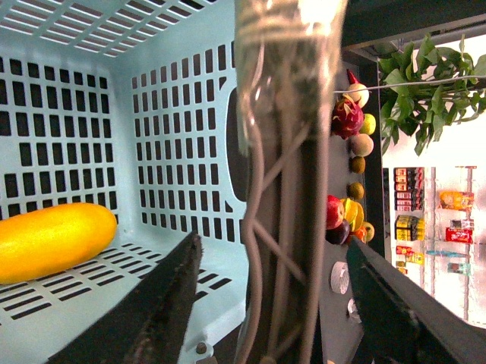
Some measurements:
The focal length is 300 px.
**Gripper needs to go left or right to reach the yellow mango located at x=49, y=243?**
left

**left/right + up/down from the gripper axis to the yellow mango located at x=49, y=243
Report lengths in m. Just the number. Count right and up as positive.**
[-0.166, -0.095]

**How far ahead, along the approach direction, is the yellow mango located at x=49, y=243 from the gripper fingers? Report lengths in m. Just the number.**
0.109

